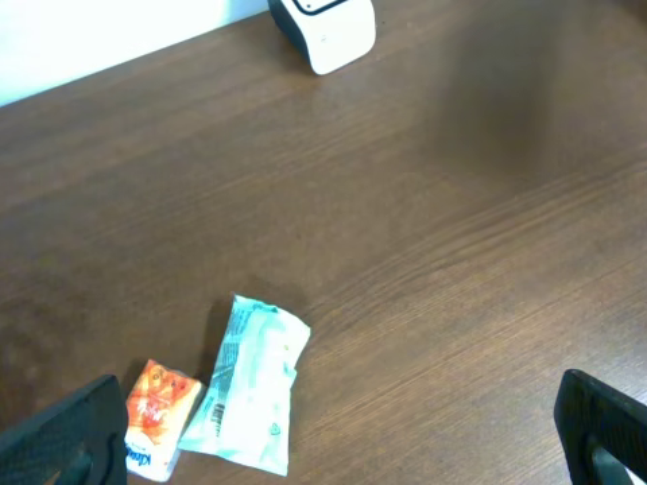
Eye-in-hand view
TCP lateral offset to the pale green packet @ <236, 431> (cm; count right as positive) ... -7.8
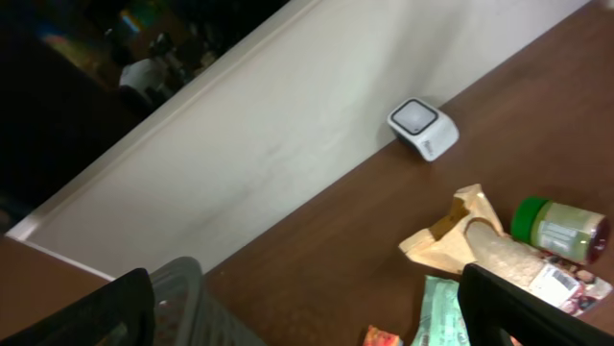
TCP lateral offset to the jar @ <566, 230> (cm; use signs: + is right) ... 31.1
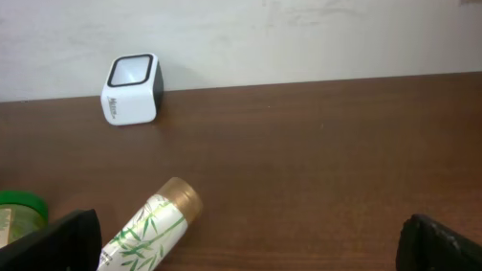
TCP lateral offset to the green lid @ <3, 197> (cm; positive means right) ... -23.1
